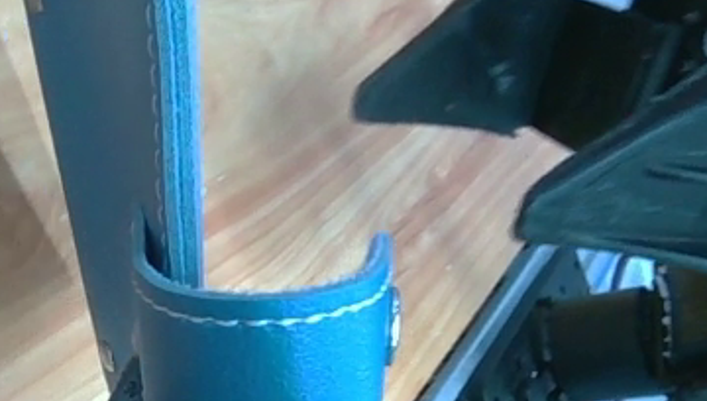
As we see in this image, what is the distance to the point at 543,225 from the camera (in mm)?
227

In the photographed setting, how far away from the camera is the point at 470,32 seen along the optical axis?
306mm

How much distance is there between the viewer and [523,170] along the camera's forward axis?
0.596 m

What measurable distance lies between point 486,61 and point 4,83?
16.5 cm

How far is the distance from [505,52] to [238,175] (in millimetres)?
107

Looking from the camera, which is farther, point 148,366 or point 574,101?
point 574,101

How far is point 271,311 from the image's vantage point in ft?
0.260

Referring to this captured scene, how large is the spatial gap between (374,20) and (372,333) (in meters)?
0.397

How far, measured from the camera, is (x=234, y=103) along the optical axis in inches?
13.58

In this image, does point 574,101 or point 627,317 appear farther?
point 627,317

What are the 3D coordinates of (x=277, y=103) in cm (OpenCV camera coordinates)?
(-3.4, -4.1, 37.1)

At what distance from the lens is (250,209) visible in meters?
0.336

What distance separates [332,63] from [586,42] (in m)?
0.135

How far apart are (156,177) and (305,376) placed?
0.101 feet

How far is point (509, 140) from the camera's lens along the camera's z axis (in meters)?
0.585

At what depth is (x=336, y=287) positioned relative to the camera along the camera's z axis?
0.082m

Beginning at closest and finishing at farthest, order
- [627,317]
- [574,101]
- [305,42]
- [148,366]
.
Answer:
[148,366], [574,101], [305,42], [627,317]

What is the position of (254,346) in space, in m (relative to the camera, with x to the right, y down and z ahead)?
(-0.009, 0.014, 0.080)

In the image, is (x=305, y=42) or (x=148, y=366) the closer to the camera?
(x=148, y=366)

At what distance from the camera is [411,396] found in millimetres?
406

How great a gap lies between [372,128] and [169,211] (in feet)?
1.133

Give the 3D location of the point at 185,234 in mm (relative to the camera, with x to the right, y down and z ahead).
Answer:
(-19, 4, 93)

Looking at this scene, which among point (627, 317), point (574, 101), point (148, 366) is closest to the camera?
point (148, 366)
